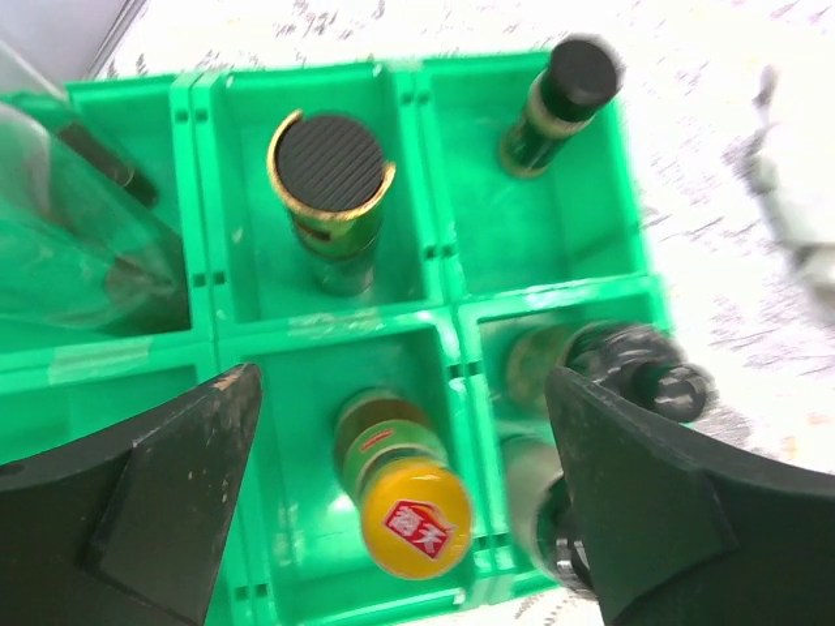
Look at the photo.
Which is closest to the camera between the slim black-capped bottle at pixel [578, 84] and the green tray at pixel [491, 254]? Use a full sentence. Comparing how far the slim black-capped bottle at pixel [578, 84] and the green tray at pixel [491, 254] are from the camera, the nearer is the slim black-capped bottle.
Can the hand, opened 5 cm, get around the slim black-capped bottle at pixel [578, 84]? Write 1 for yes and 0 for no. 1
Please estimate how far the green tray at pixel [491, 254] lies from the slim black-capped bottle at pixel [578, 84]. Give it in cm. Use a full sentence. Between the green tray at pixel [491, 254] and the slim black-capped bottle at pixel [578, 84], the distance is 12.6 cm.
